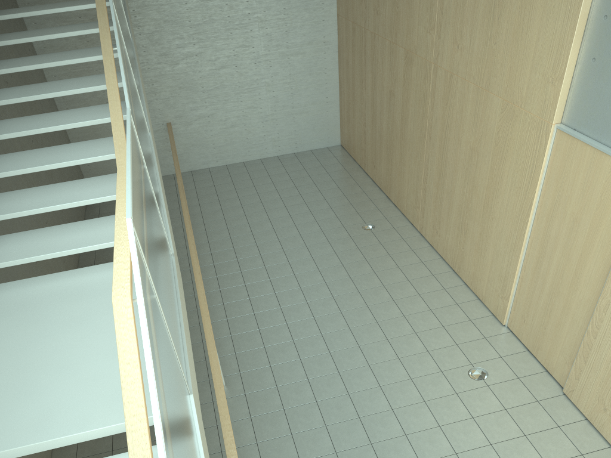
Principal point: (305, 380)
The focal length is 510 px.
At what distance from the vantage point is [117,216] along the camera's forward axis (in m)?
2.70

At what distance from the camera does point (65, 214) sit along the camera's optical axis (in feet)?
23.2

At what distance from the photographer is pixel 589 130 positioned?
3790mm

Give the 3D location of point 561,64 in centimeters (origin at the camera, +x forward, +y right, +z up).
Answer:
(381, 193, 238)

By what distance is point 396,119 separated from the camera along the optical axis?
272 inches

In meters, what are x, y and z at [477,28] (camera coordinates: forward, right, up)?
(4.70, 1.60, 3.27)

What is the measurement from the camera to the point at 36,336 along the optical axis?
3.32 meters

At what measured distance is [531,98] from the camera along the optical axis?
13.8 ft

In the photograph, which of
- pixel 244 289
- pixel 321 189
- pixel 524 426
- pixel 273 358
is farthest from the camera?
pixel 321 189

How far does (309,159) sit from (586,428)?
697cm

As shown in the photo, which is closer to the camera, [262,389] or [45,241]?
[45,241]

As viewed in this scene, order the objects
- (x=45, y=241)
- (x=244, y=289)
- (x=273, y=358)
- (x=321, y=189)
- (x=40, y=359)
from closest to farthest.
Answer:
(x=40, y=359) < (x=45, y=241) < (x=273, y=358) < (x=244, y=289) < (x=321, y=189)

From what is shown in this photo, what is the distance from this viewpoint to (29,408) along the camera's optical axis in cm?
283

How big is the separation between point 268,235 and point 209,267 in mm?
1080

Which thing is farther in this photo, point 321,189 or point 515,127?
point 321,189

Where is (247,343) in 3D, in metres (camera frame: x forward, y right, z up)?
(5.59, -0.63, 0.41)

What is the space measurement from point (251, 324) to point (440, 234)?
2685mm

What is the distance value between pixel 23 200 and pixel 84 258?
10.4 ft

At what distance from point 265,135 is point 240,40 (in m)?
1.50

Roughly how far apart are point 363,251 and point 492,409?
10.1 ft

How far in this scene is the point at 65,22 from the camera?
24.4 ft

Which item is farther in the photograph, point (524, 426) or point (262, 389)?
point (262, 389)

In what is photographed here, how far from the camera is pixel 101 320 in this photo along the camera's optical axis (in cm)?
339
